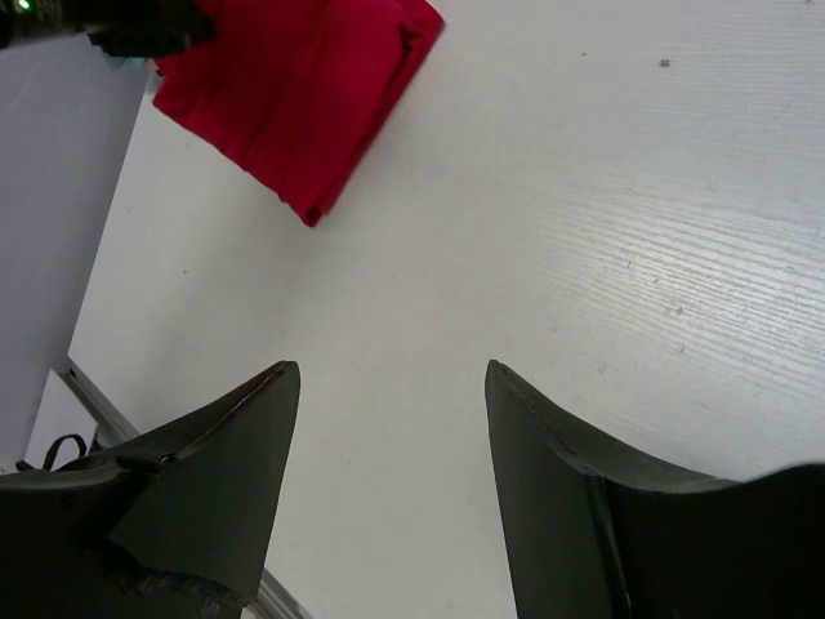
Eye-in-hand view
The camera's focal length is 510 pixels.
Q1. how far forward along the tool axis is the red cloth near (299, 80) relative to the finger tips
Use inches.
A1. 15 inches.

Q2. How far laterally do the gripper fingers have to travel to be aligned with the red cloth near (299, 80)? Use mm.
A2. Left by 98 millimetres.

